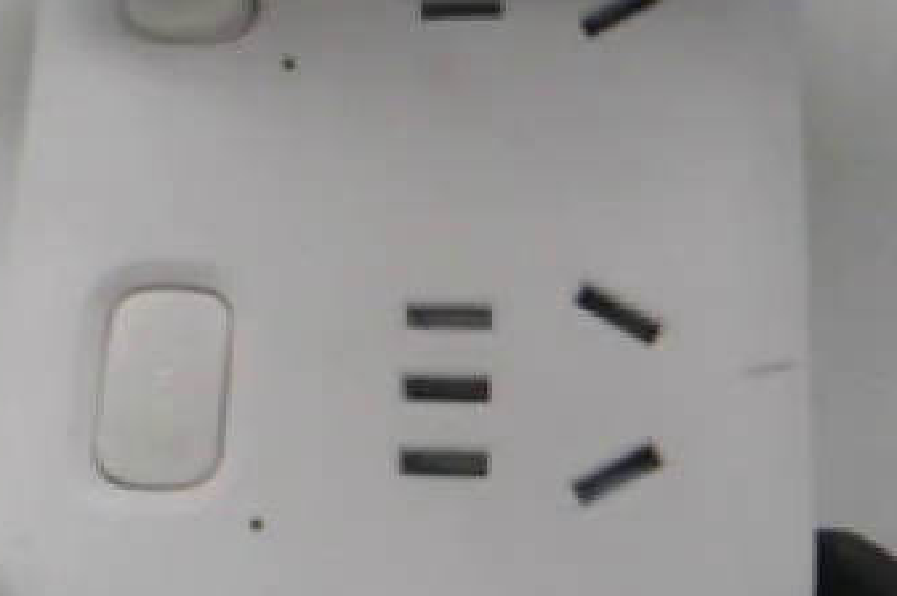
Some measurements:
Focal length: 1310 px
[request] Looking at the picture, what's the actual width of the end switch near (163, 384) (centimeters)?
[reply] 1.1 cm
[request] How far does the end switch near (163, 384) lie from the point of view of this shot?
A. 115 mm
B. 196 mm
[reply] A. 115 mm
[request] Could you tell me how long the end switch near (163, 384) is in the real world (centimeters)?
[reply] 1.8 cm
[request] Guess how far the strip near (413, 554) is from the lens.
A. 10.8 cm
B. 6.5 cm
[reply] A. 10.8 cm
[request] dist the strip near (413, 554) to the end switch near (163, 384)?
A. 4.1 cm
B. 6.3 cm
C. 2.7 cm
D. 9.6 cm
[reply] C. 2.7 cm
